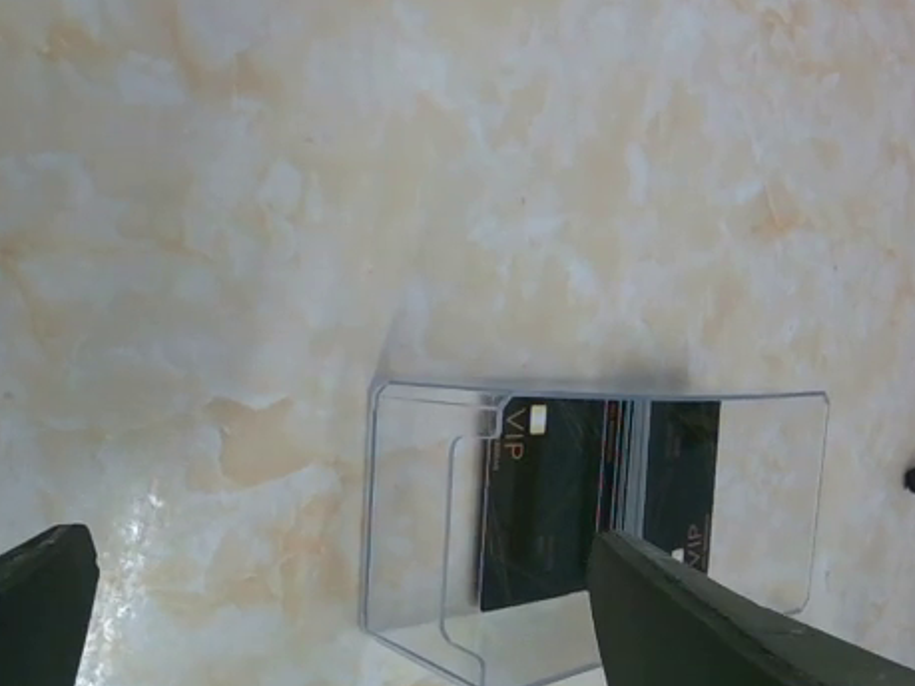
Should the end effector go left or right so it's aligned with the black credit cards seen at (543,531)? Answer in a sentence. For alignment with the black credit cards seen at (543,531), the direction of travel is right.
